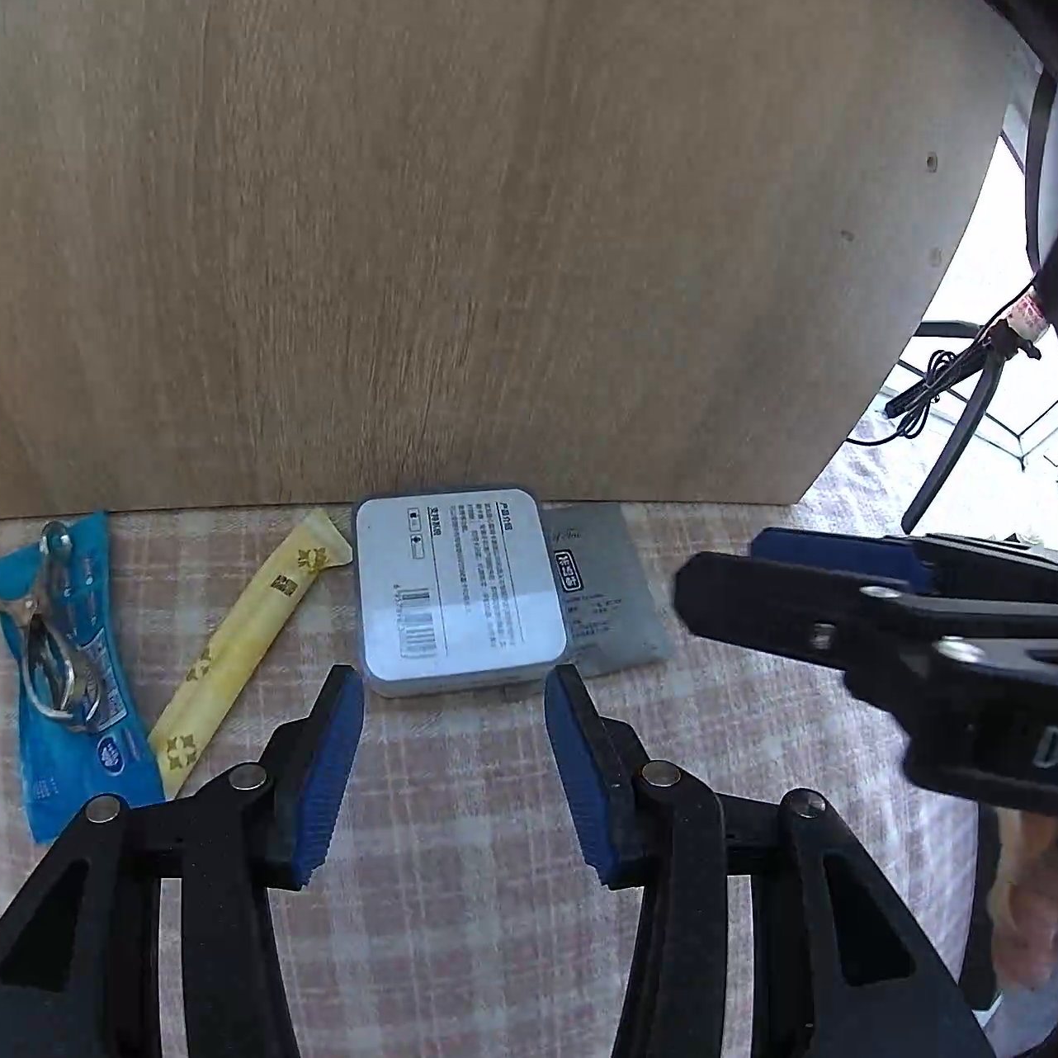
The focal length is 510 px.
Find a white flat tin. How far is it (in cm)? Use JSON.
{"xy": [455, 592], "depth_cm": 15.4}
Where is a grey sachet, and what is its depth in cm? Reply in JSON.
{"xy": [600, 601], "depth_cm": 18.6}
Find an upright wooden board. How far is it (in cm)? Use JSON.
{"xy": [381, 233], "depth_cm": 11.1}
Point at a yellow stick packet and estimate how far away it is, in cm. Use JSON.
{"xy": [249, 646], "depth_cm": 15.3}
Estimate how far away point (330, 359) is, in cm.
13.9
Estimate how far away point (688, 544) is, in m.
0.214
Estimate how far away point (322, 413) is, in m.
0.154
